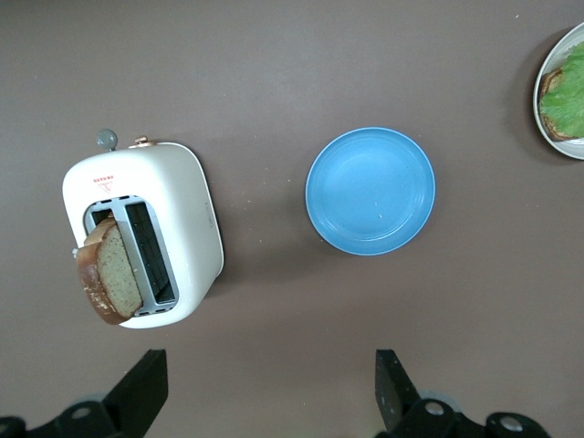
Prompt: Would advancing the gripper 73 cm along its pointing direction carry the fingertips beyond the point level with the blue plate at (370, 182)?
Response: Yes.

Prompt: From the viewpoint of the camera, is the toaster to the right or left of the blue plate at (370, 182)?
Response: Left.

